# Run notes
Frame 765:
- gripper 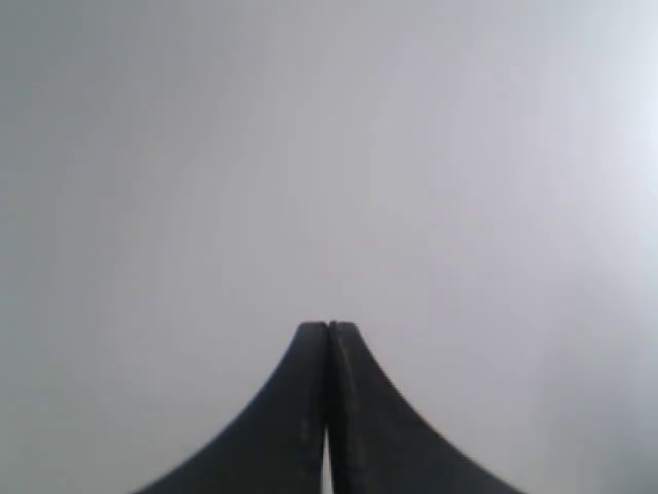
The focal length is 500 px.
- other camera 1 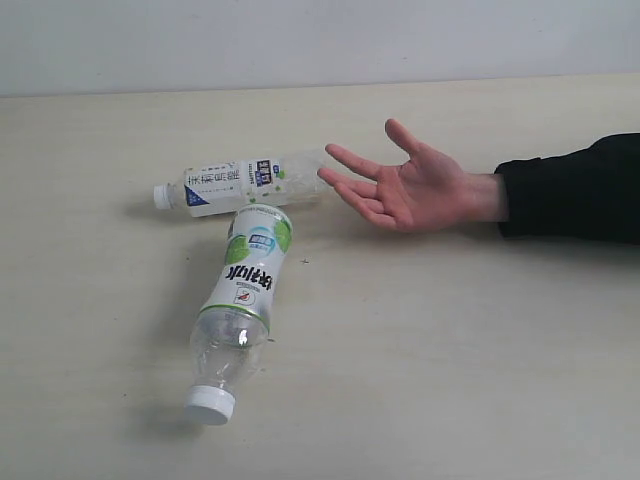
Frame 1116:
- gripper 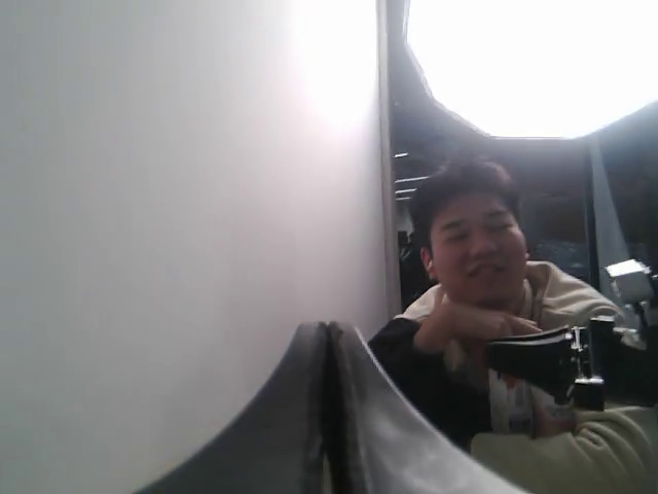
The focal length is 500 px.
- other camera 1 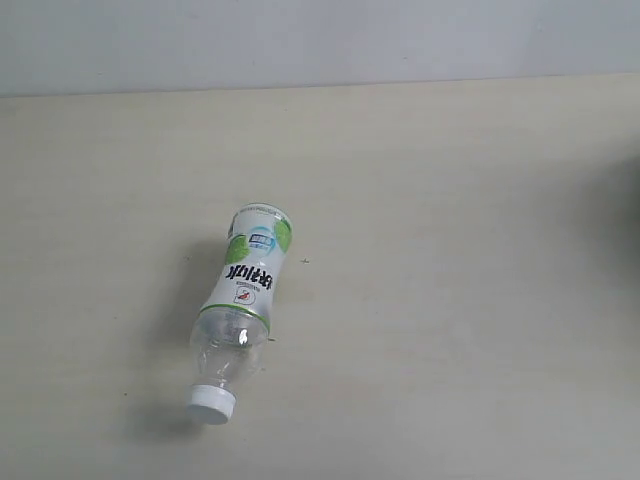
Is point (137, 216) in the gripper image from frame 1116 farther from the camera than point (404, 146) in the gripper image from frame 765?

yep

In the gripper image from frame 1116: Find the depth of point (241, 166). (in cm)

100.1 cm

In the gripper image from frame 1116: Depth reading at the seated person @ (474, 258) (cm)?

77.1 cm

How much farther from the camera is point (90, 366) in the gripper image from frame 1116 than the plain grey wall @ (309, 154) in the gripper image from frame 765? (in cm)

23.0 cm

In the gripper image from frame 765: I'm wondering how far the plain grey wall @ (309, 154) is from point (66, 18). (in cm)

24.9 cm

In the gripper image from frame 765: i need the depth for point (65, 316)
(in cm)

47.5 cm

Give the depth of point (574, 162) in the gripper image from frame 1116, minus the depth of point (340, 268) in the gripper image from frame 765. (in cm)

135.1 cm

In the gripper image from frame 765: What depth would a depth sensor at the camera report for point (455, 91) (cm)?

51.6 cm

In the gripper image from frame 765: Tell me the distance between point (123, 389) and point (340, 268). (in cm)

23.8 cm

